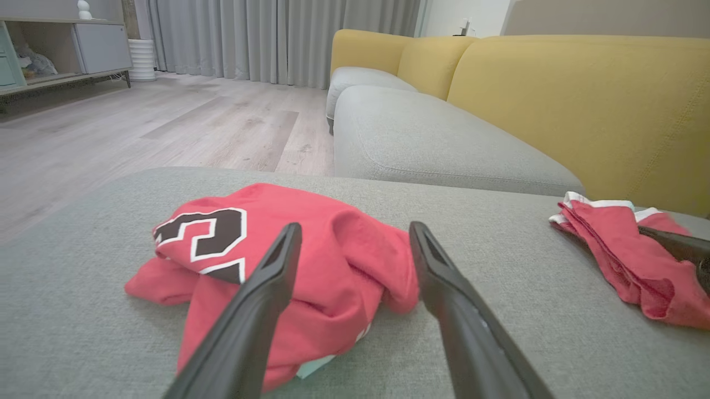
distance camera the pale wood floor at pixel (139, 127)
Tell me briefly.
Somewhere near 147 centimeters.
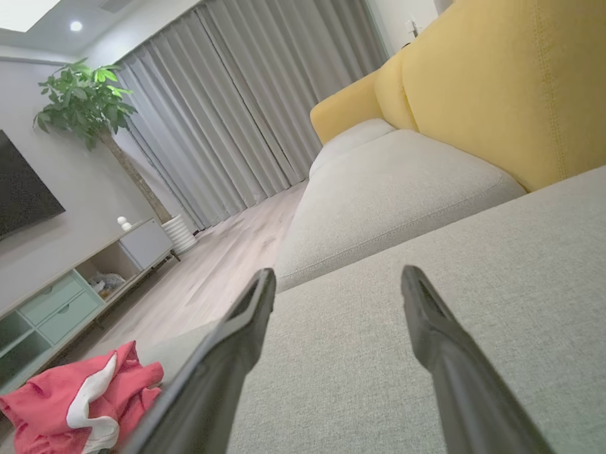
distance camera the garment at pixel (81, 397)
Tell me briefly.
Somewhere near 31 centimeters.
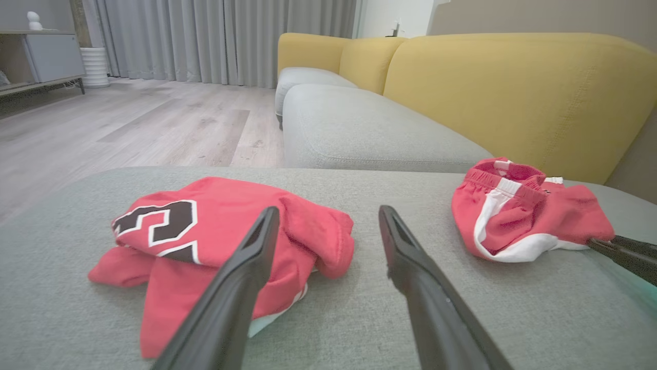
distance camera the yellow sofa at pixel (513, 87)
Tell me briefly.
Somewhere near 70 centimeters.
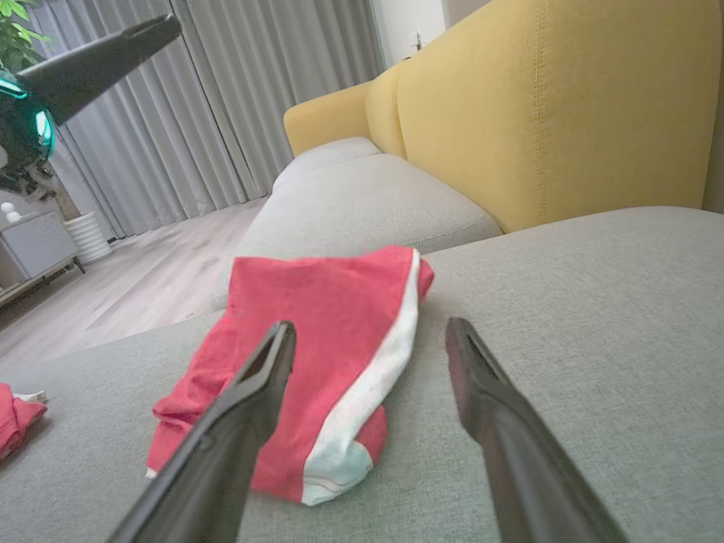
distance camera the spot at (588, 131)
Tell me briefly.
Somewhere near 54 centimeters.
